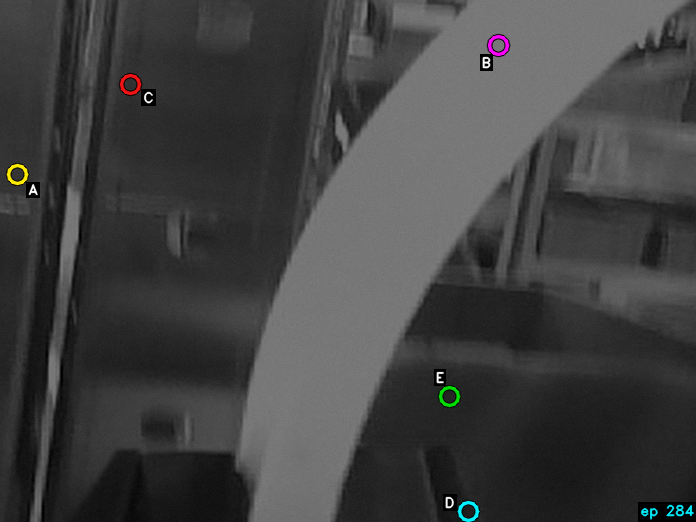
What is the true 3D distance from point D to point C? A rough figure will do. I get 15 cm.
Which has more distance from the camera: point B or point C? Point C is deeper.
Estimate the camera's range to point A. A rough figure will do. Its depth is about 23 cm.
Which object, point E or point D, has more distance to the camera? It would be point E.
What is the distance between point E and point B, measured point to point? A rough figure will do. Roughly 61 cm.
